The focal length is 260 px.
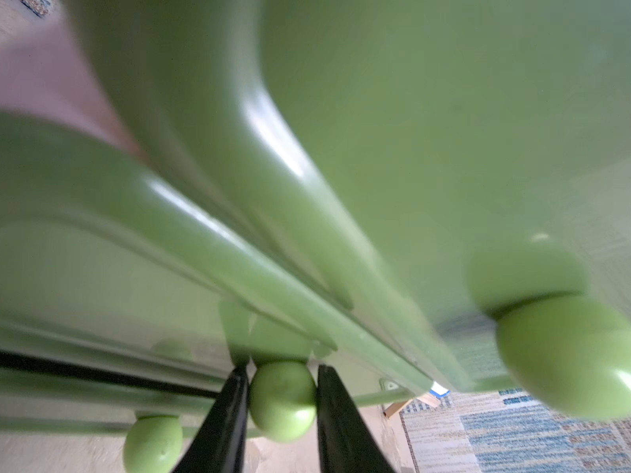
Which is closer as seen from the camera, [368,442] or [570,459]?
[368,442]

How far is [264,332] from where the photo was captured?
7.8cm

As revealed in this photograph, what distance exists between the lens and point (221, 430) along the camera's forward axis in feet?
0.211

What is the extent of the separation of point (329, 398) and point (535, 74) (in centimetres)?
8.4

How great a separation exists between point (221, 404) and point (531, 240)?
8.2cm

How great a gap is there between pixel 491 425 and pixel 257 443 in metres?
0.550

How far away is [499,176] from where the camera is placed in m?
0.045

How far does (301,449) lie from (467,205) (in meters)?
0.281

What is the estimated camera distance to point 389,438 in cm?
45.5

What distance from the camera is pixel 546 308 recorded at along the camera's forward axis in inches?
2.42

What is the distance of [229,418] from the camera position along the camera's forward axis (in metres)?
0.068

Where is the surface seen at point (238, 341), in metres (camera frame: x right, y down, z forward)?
(-0.025, 0.031, 0.082)

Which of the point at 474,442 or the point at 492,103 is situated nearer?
the point at 492,103

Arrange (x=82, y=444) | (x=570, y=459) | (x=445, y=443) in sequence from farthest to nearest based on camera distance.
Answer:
1. (x=445, y=443)
2. (x=570, y=459)
3. (x=82, y=444)

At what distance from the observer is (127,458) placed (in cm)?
10.1

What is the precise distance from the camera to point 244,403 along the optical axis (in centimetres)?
7.6

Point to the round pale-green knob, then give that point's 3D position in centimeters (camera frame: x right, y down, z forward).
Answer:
(282, 405), at (-1.1, 5.0, 8.5)

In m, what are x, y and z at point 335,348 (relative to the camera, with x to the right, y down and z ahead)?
(0.006, 0.035, 0.090)
